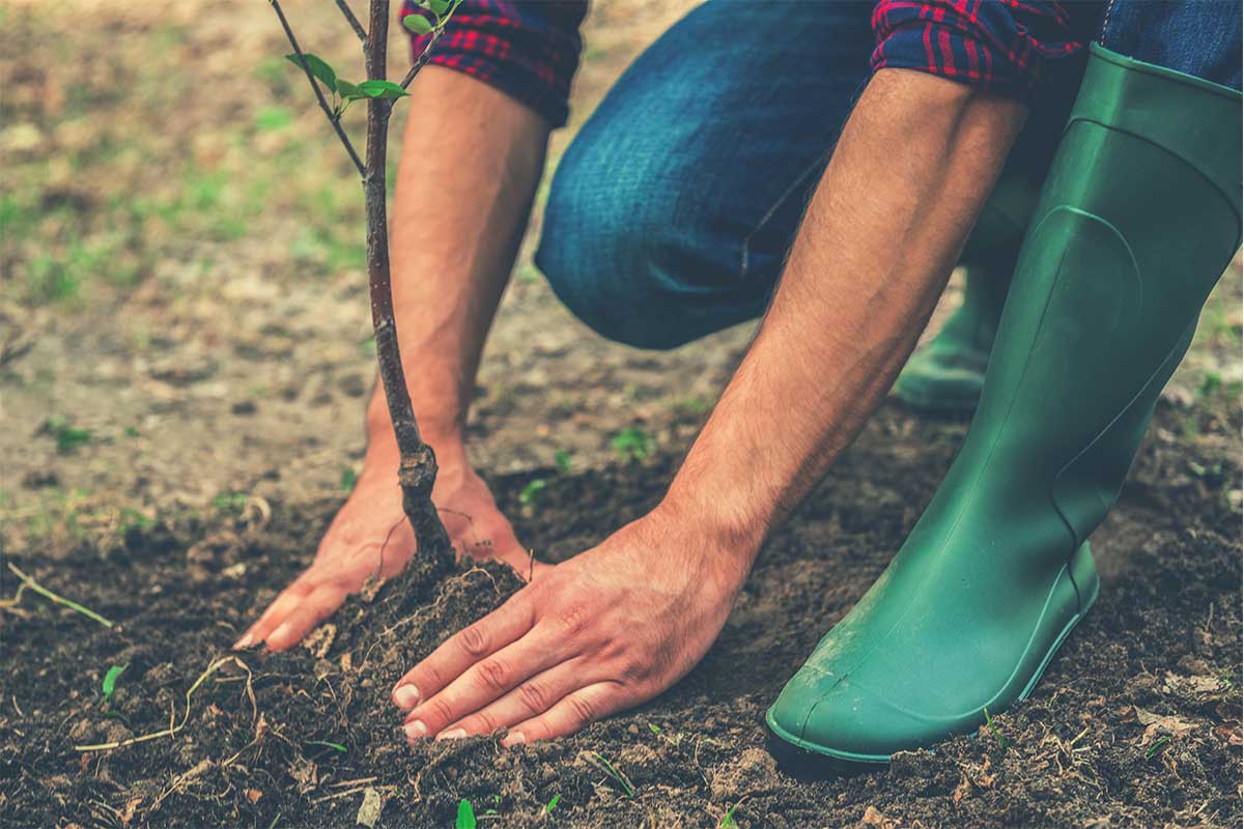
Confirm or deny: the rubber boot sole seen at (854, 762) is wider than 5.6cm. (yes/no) yes
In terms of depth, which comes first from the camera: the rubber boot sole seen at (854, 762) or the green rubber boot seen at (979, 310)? rubber boot sole
